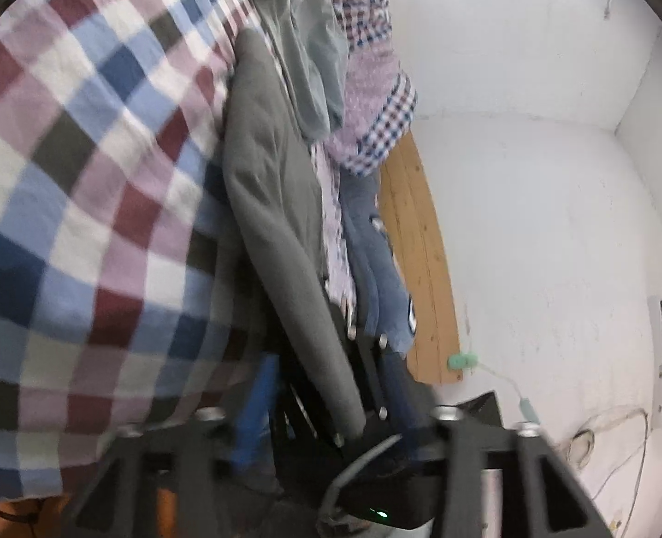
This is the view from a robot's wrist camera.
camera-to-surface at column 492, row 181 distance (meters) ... 1.31
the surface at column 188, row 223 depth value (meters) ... 0.14
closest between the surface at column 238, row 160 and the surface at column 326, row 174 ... surface at column 238, row 160
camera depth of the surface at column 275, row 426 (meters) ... 0.15
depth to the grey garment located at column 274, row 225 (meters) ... 0.15
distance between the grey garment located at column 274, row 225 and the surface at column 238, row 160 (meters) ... 0.05
